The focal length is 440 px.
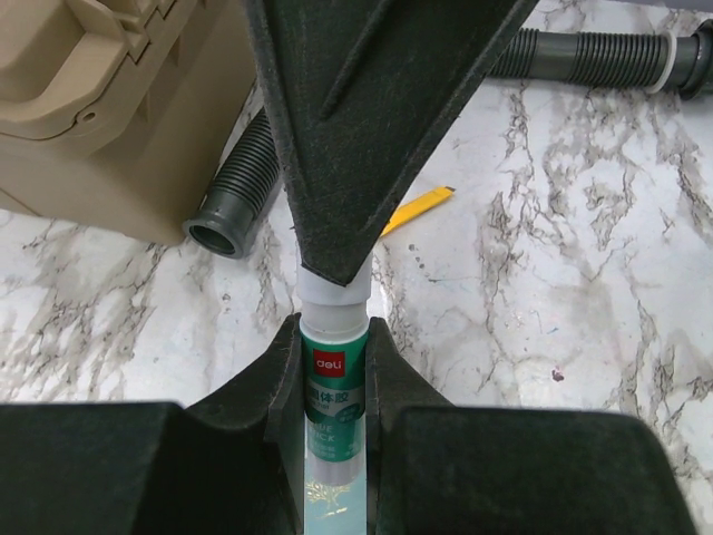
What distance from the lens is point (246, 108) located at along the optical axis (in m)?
0.458

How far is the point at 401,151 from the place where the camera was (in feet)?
0.312

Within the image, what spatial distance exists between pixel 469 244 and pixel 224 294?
0.219m

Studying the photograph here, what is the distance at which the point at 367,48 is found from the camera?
8.7cm

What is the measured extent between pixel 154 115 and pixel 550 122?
36.4cm

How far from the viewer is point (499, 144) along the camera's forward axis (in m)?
0.429

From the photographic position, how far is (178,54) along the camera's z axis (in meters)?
0.314

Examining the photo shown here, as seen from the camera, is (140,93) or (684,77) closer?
(140,93)

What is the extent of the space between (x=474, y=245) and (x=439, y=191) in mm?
59

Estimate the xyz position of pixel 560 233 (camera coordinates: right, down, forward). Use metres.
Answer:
(0.178, -0.035, 0.386)

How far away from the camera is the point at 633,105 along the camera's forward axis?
441 millimetres

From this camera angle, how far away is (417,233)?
0.393 m

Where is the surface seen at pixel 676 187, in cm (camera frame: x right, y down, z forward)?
(29.3, -7.9, 40.0)

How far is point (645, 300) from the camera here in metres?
0.358

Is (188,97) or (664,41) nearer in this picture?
(188,97)

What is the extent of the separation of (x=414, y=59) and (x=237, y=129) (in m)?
0.396

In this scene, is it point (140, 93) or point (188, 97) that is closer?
point (140, 93)
